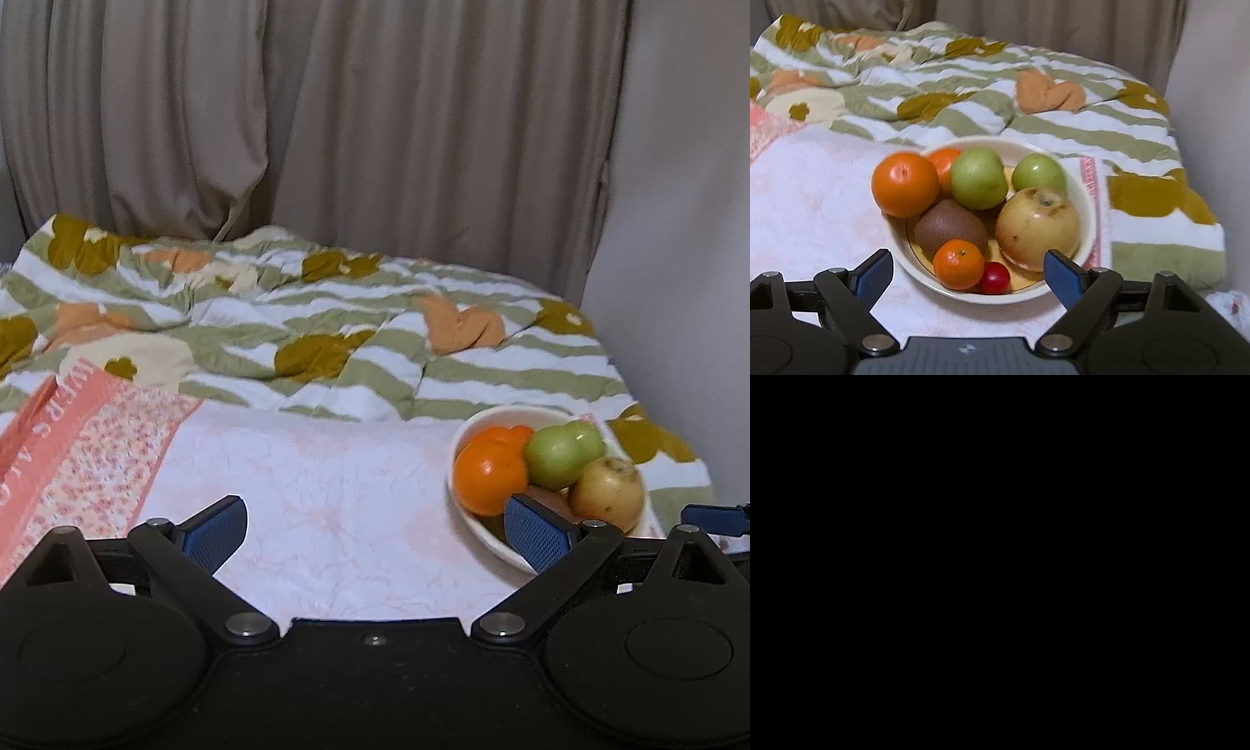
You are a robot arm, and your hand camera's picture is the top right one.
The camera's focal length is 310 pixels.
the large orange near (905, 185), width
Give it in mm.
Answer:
59 millimetres
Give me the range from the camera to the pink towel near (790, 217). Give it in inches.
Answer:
11.9 inches
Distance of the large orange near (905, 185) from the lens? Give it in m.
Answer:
0.244 metres
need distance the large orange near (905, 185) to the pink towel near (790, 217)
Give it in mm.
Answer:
165 millimetres
